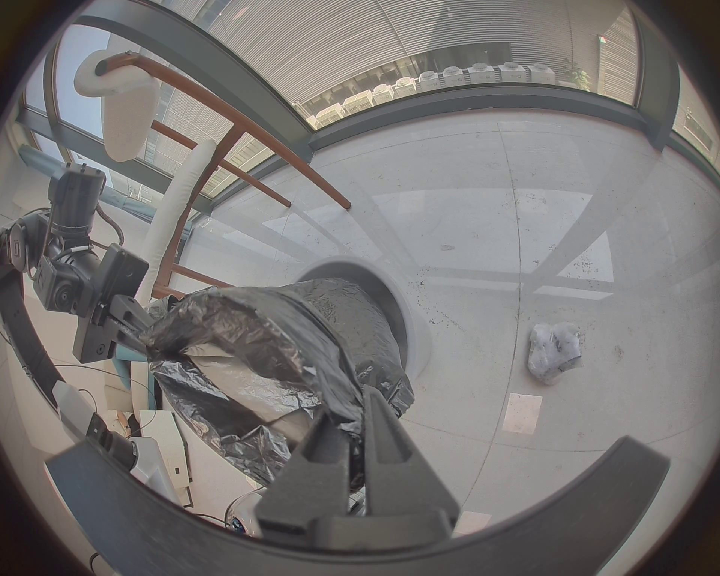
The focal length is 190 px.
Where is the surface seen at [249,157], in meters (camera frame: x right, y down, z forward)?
(-0.691, -0.837, 0.990)

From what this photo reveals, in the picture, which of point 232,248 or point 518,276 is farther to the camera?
point 232,248

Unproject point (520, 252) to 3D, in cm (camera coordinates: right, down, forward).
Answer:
(34.4, -7.8, 33.6)

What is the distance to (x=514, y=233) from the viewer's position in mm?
348

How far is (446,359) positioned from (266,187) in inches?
32.94

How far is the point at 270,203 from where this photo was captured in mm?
902

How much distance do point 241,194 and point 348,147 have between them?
95.4 centimetres

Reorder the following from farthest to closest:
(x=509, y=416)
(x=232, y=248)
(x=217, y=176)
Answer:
(x=217, y=176) → (x=232, y=248) → (x=509, y=416)

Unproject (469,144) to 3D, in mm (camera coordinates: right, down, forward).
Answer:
(327, -426, 443)

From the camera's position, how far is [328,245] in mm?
612

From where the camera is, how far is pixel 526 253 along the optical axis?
32.8 cm

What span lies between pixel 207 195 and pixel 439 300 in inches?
86.88

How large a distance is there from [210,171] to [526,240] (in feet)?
2.366

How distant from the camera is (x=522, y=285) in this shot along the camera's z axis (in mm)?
322

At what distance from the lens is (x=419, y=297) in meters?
0.429

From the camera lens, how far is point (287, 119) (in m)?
0.655

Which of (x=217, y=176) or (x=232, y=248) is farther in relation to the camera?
(x=217, y=176)

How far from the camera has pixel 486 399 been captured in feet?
1.008

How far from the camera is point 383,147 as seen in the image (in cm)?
60.7

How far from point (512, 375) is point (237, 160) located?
1.661m

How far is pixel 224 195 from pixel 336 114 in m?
1.243

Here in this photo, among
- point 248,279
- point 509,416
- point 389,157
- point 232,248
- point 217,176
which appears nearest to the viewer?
point 509,416

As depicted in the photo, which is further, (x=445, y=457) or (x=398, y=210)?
(x=398, y=210)
